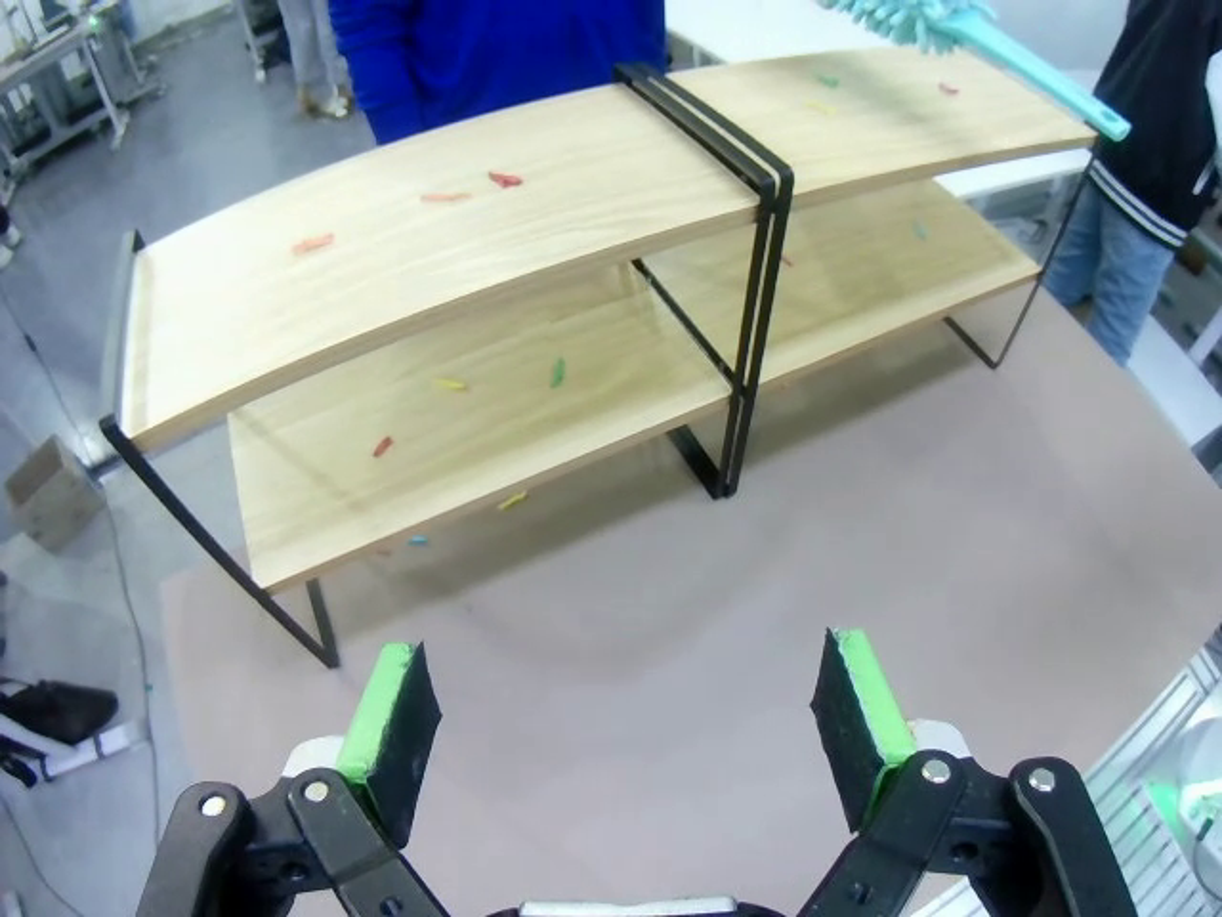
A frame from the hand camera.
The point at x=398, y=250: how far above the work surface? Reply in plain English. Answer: It's 339 millimeters up.
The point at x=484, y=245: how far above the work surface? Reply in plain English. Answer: It's 338 millimeters up.
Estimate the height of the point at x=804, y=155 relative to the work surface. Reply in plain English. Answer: Its height is 340 millimeters.
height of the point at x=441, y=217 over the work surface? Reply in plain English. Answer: Its height is 339 millimeters.
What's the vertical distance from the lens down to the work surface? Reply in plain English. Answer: It's 588 millimeters up.
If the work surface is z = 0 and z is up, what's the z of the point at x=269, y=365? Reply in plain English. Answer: It's 337 millimeters up.
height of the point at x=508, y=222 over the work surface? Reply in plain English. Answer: It's 339 millimeters up.
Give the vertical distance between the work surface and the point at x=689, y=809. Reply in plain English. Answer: It's 0 millimeters up.
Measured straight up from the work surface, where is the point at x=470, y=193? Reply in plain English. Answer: It's 339 millimeters up.
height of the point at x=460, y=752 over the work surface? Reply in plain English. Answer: Its height is 0 millimeters.
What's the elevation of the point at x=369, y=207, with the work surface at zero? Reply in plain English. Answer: It's 339 millimeters up.
